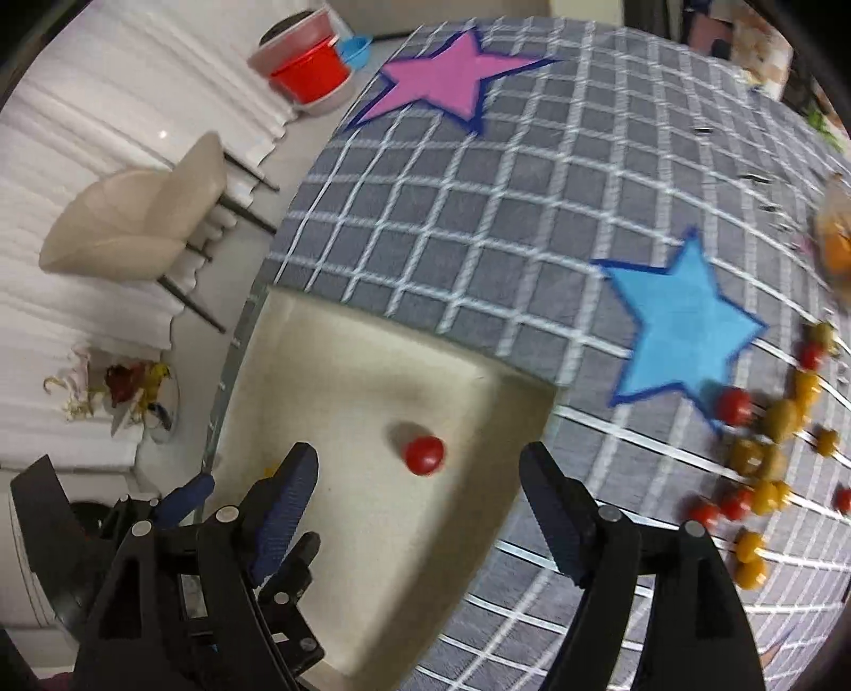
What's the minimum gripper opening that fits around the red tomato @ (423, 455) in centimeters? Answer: 2.4
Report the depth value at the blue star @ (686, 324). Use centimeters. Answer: 14.4
